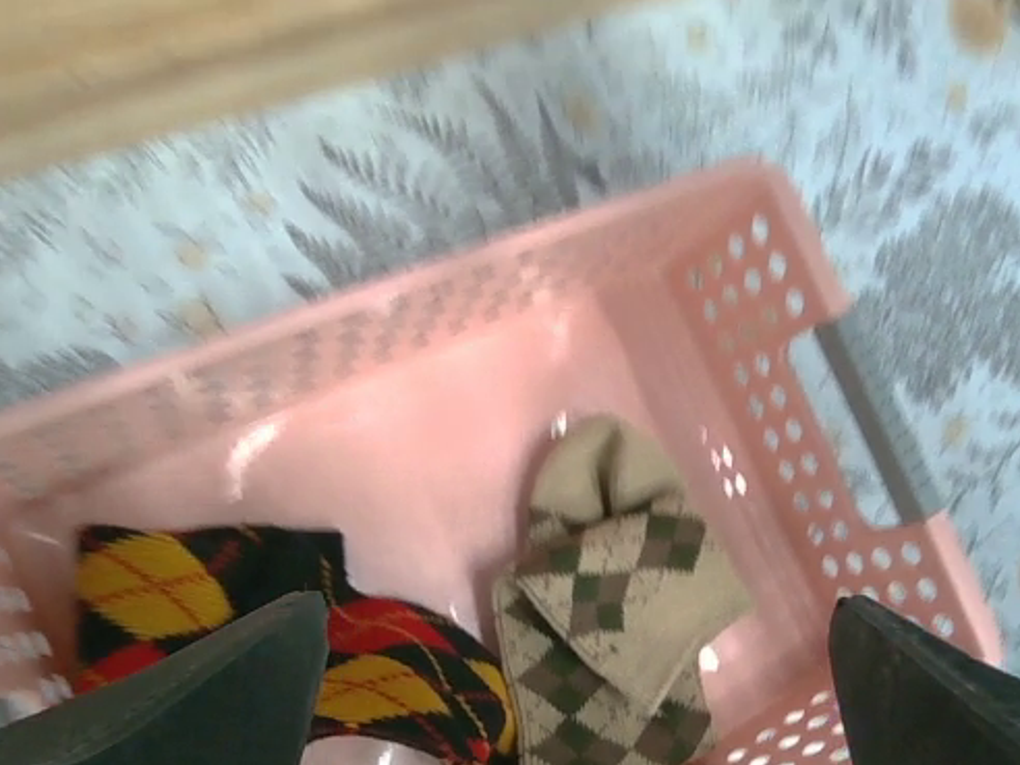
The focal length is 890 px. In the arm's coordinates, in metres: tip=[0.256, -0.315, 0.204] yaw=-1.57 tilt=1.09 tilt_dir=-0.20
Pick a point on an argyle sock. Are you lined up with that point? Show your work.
Argyle sock: at (415, 693)
Going straight down, the gripper lands at: (414, 635)
Gap right in the image: about -0.003 m
Gap up in the image: about -0.018 m
Image right, in the arm's axes = (cos(yaw), sin(yaw)) = (cos(-1.57), sin(-1.57)) = (0.001, -1.000)
Image up, in the arm's axes = (-sin(yaw), cos(yaw)) = (1.000, 0.001)
Move = gap right * image right + gap up * image up = -0.003 * (0.001, -1.000) + (-0.018) * (1.000, 0.001) = (-0.018, 0.003) m
Target = tip + move = (0.256, -0.315) + (-0.018, 0.003) = (0.238, -0.312) m
Distance to move = sqrt((-0.018)^2 + 0.003^2) = 0.018 m
Lined up (within 0.02 m)? 0.018 < 0.02, so yes
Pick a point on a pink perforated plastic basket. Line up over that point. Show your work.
Pink perforated plastic basket: at (359, 419)
Going straight down, the gripper lands at: (414, 635)
Gap right in the image: about -0.019 m
Gap up in the image: about 0.080 m
Image right, in the arm's axes = (cos(yaw), sin(yaw)) = (cos(-1.57), sin(-1.57)) = (0.001, -1.000)
Image up, in the arm's axes = (-sin(yaw), cos(yaw)) = (1.000, 0.001)
Move = gap right * image right + gap up * image up = -0.019 * (0.001, -1.000) + 0.080 * (1.000, 0.001) = (0.080, 0.019) m
Target = tip + move = (0.256, -0.315) + (0.080, 0.019) = (0.336, -0.296) m
Distance to move = sqrt(0.080^2 + 0.019^2) = 0.082 m
Lined up before moving (within 0.02 m)? 0.082 >= 0.02, so no
